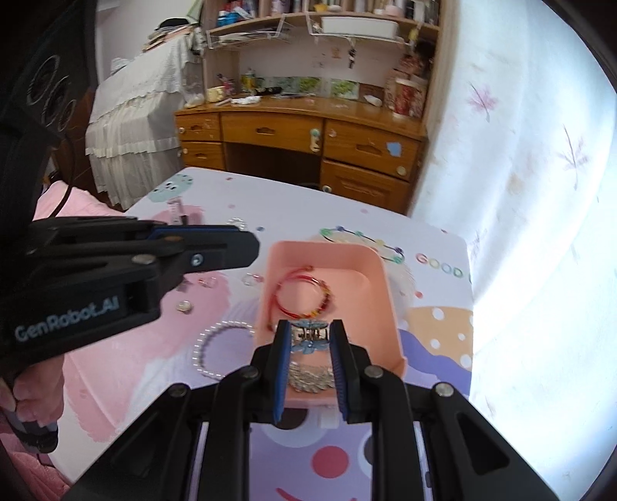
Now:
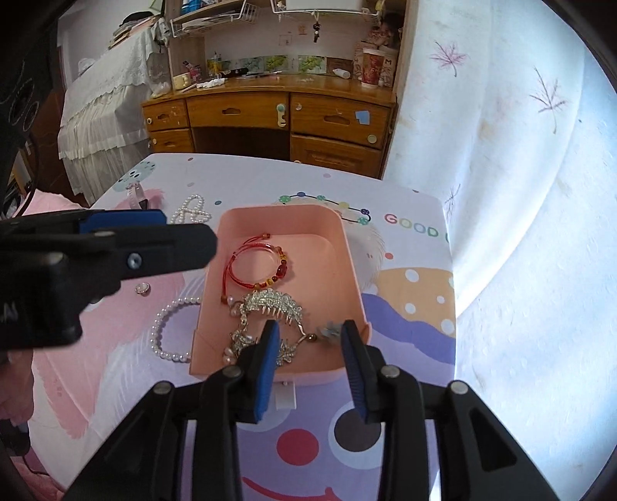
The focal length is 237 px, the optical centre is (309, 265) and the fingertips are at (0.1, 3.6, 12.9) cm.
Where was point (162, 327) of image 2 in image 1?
[205, 346]
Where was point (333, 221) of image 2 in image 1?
[373, 261]
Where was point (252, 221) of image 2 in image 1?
[298, 254]
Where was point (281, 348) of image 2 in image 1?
[324, 372]
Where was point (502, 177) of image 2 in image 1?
[526, 228]
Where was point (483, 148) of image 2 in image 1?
[511, 200]
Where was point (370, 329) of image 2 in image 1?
[405, 363]
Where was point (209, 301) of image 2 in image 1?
[255, 327]
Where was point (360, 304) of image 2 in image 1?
[398, 341]
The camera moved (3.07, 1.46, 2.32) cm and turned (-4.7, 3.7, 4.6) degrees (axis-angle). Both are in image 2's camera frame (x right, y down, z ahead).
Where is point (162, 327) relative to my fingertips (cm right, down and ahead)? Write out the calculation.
Match in image 1: (205, 346)
Lens distortion: too large to triangulate
Depth ~ 20.2 cm
Right of the camera ~ -15.2 cm
Down from the camera ~ 6.4 cm
Offset = (right, down, depth) - fingertips = (-15.2, 6.4, 20.2) - (0.1, 3.6, 12.9) = (-15.3, 2.8, 7.3) cm
Between the fingers? no
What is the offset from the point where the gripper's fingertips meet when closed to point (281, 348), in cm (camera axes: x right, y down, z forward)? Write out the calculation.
Match in image 1: (324, 372)
Lens distortion: too large to triangulate
Depth ~ 19.0 cm
Right of the camera ~ -2.4 cm
Down from the camera ~ 7.0 cm
Offset = (right, down, depth) - fingertips = (-2.4, 7.0, 19.0) - (0.1, 3.6, 12.9) = (-2.5, 3.4, 6.1) cm
Between the fingers? no
